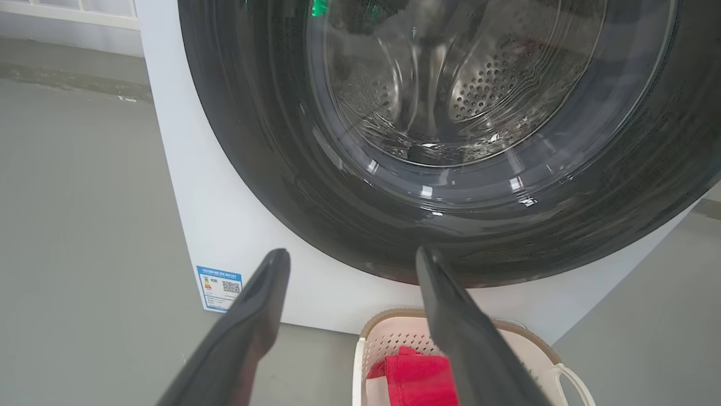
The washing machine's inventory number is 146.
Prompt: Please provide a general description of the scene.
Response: A white front-loading washing machine with a dark, round door stands on a grey floor, and a blue and white label is attached near its lower corner. A light-coloured basket holding a red fabric item sits in front of it. Two dark gripper fingers extend into view from the bottom edge.

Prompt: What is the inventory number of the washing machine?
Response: 146

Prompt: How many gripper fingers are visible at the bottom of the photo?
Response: Two gripper fingers are visible.

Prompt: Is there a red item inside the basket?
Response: Yes, there is.

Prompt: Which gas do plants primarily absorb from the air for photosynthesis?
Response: Carbon dioxide

Prompt: Can you see whether the spot at pixel (478,140) or the spot at pixel (548,311) is farther from the camera? Answer in a sentence.
Response: The spot at pixel (548,311) is the farther one.

Prompt: depth of the door seen at (259,139)
Report lengths in millimeters. No need to be exact. Answer in a sentence.
Response: The door seen at (259,139) sits about 306 mm away.

